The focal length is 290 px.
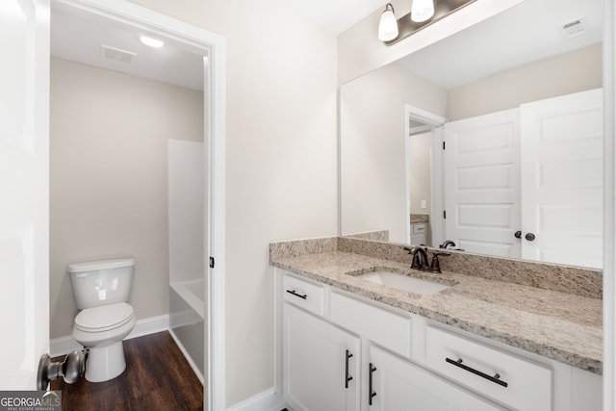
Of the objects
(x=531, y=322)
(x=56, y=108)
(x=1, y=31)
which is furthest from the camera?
(x=56, y=108)

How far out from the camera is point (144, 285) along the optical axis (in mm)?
2701

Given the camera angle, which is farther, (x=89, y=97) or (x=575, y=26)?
(x=89, y=97)

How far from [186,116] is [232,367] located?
7.70 feet

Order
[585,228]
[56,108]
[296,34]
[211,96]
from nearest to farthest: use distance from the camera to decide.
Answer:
[585,228], [211,96], [296,34], [56,108]

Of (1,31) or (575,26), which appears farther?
(575,26)

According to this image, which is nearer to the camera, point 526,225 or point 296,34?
point 526,225

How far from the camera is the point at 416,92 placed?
1679 millimetres

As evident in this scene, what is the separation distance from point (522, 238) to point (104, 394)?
2569 mm

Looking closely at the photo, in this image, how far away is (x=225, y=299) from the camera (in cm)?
157

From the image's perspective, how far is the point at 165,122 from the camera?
278 centimetres

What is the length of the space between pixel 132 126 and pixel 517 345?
3013 mm

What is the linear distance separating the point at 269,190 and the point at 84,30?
5.35ft

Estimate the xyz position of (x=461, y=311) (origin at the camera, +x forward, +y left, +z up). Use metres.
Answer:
(0.95, -0.50, -0.34)

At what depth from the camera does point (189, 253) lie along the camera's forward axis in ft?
9.64

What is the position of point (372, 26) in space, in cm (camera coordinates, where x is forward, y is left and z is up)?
(186, -41, 114)

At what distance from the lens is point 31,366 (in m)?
0.54

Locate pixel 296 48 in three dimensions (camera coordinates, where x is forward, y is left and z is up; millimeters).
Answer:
(1861, 71, 1001)

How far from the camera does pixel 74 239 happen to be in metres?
2.37

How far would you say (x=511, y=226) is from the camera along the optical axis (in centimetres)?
133

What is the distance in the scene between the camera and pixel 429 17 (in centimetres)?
154

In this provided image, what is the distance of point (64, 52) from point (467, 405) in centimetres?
320

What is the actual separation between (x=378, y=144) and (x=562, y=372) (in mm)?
1472
